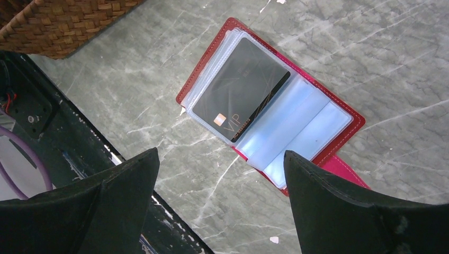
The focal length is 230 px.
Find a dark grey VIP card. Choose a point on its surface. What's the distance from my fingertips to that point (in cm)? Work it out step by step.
Where the fingertips would meet: at (219, 154), depth ≈ 14.9 cm
Dark grey VIP card: at (251, 76), depth ≈ 20.8 cm
Ahead = object depth − fingertip depth = 20.8 − 14.9 = 5.9 cm
Right of the fingertips ≈ 2.7 cm
Down from the fingertips ≈ -6.3 cm
Total distance = √(ahead² + right² + down²) = √(5.9² + 2.7² + (-6.3)²) = 9.0 cm
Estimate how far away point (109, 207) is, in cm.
9.0
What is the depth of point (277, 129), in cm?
21.9
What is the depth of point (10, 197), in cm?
38.2
